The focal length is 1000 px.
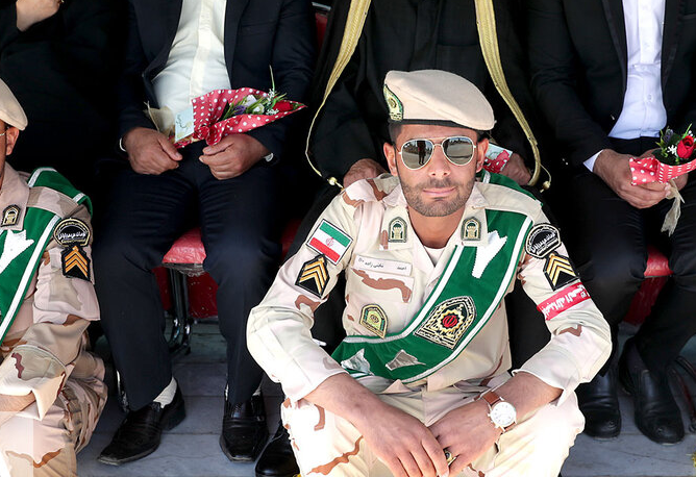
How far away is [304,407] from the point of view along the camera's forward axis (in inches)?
94.0

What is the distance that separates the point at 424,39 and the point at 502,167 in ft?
1.71

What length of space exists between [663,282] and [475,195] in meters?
1.22

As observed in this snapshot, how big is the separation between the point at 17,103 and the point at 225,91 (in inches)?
26.9

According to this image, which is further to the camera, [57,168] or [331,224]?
[57,168]

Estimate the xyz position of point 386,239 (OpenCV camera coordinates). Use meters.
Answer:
(0.10, 0.00, 2.68)

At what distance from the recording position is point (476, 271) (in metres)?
2.64

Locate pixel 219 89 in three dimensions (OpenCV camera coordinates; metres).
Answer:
(-0.44, -0.51, 3.46)

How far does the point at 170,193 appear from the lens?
10.6 ft

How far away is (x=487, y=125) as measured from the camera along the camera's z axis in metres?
2.45

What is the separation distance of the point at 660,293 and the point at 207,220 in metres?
1.46

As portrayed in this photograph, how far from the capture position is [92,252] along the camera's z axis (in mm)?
3080

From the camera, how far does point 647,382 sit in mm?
3110

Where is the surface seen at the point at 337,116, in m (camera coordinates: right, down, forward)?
(-0.03, -0.40, 3.32)

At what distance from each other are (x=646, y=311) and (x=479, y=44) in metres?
1.16

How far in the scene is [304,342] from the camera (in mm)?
2431

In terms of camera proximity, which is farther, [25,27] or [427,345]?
[25,27]

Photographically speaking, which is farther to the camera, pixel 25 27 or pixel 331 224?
pixel 25 27

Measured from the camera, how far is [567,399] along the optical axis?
2.38m

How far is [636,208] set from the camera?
3.11m

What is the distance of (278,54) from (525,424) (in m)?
1.67
